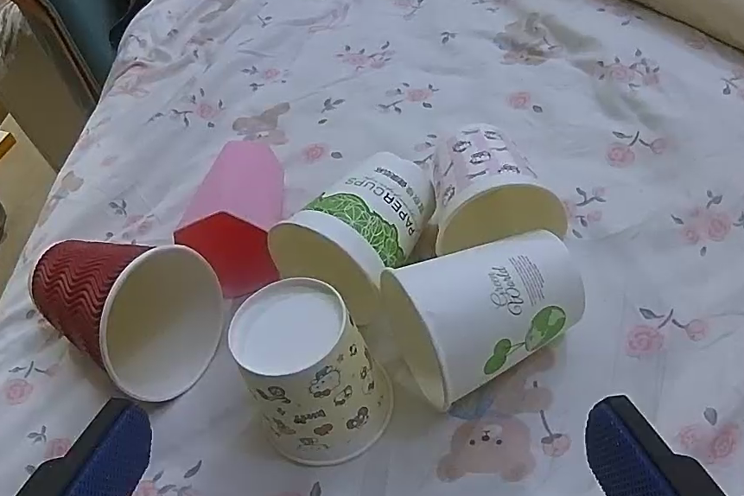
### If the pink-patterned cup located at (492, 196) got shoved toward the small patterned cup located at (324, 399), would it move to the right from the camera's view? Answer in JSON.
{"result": "no"}

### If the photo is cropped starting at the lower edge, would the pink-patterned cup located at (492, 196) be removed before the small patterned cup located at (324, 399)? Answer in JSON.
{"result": "no"}

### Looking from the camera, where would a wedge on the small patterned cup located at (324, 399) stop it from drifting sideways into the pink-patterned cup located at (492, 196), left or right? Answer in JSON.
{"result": "right"}

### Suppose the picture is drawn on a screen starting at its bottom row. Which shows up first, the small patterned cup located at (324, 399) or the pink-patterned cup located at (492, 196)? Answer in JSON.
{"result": "the small patterned cup"}

